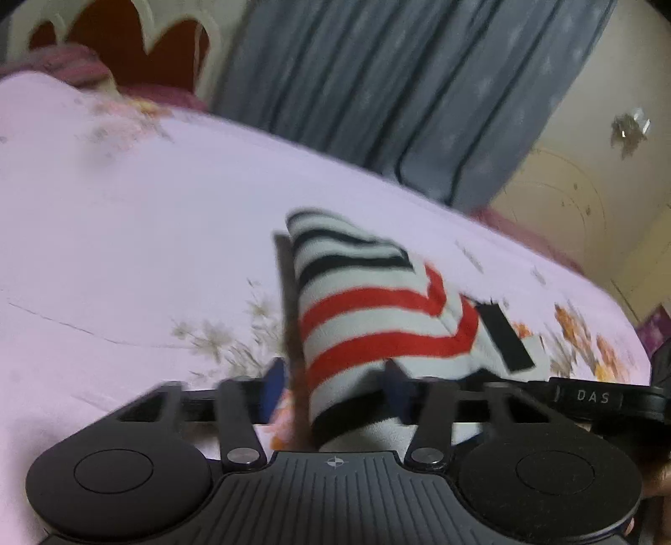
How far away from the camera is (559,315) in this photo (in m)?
0.465

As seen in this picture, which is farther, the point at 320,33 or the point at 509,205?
the point at 509,205

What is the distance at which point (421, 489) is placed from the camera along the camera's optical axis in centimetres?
5.1

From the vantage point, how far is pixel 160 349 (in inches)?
6.71

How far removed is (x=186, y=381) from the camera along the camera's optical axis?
165mm

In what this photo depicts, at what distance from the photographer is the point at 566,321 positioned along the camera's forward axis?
0.462 metres

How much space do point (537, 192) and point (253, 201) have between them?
70.98 inches

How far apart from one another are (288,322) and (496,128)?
5.109 feet

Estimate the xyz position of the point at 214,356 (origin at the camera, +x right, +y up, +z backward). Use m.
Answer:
(-0.078, -0.043, -0.186)

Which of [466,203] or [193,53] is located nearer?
[193,53]

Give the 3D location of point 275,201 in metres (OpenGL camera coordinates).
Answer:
(-0.067, 0.096, -0.328)

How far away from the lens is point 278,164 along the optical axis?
38.2 centimetres

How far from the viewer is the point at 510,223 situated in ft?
5.312

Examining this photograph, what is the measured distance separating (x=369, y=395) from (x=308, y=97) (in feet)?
4.548

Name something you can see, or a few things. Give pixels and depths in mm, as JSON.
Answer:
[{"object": "bedsheet", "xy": [147, 218], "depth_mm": 233}, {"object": "bed", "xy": [126, 235], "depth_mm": 211}]

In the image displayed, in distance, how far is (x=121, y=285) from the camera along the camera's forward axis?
0.603 ft

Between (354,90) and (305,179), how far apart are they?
1.087 meters

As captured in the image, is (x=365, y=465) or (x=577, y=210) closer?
(x=365, y=465)
